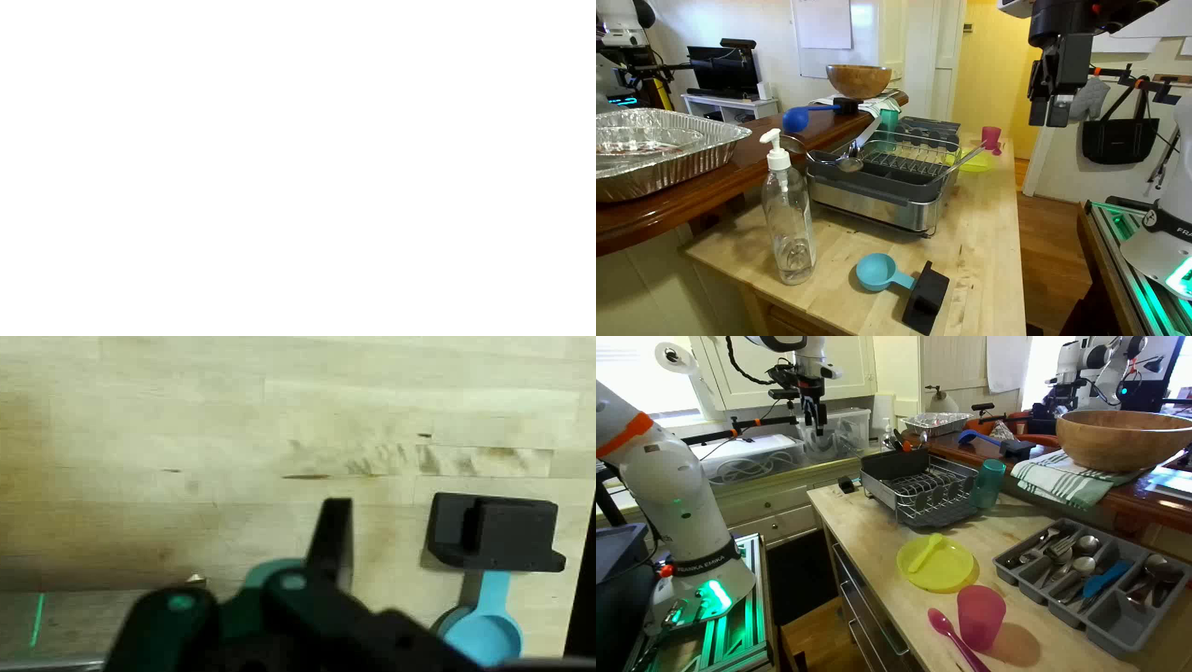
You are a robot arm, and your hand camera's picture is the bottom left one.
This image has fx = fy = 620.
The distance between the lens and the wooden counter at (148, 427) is 16.5in.
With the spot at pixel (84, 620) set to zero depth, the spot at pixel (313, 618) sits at -9.9in.
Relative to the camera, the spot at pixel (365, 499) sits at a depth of 17.7in.
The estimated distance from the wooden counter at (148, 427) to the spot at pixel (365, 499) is 6.0in.
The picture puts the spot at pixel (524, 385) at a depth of 16.9in.
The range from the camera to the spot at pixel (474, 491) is 18.0in.
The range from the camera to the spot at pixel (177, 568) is 18.0in.
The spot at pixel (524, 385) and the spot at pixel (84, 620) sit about 12.6in from each other.
